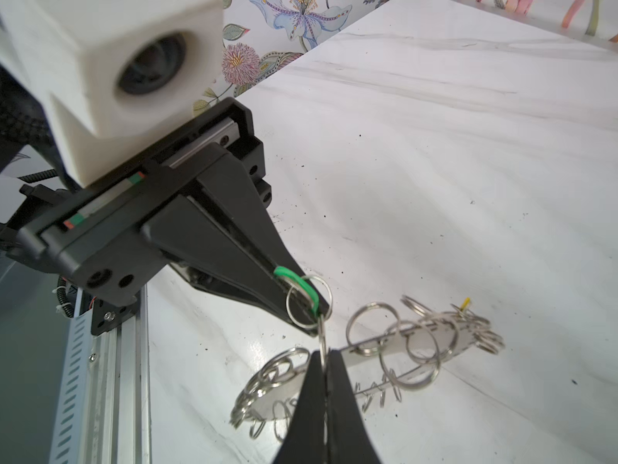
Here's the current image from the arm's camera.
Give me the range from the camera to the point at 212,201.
11 centimetres
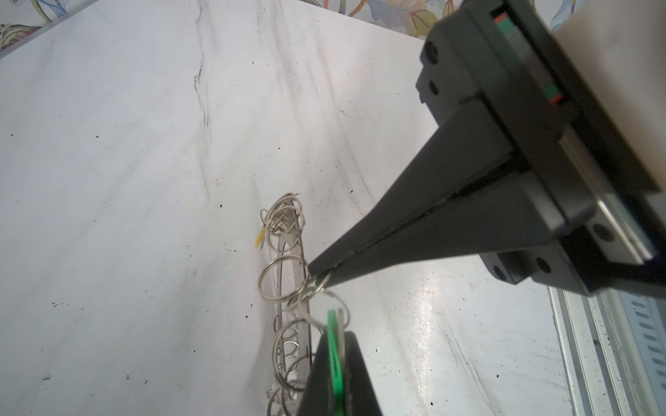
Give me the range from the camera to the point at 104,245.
24 centimetres
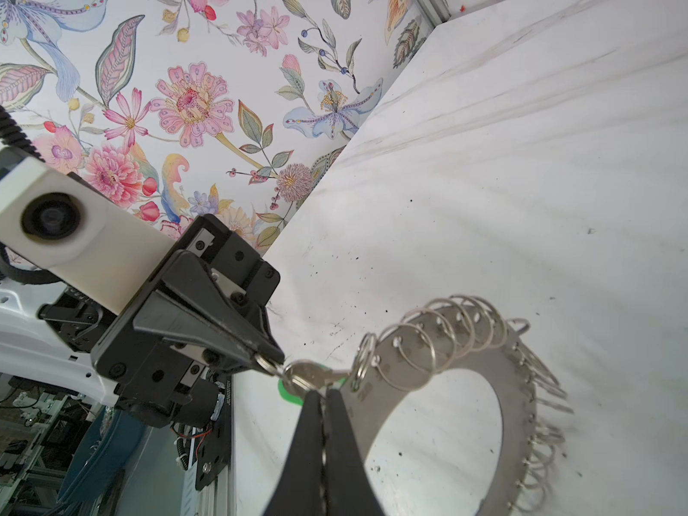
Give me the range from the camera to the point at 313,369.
12 centimetres
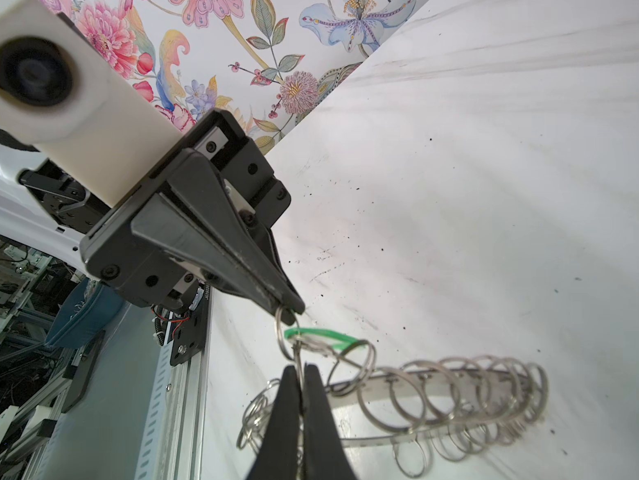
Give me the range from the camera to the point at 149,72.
51 centimetres
